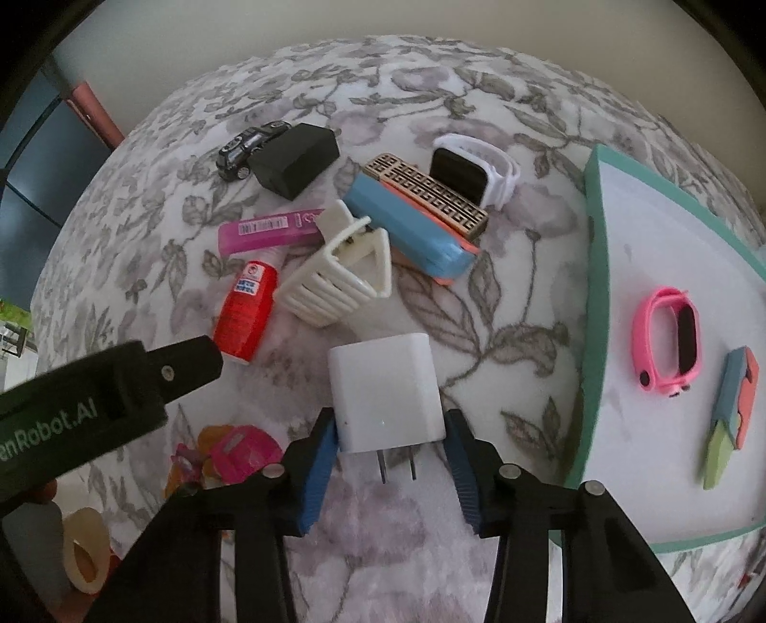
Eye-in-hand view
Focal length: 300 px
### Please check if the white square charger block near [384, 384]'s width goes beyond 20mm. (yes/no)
Yes

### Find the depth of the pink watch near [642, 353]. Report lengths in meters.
0.106m

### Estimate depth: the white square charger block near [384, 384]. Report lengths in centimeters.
10.7cm

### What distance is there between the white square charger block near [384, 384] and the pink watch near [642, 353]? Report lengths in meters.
0.128m

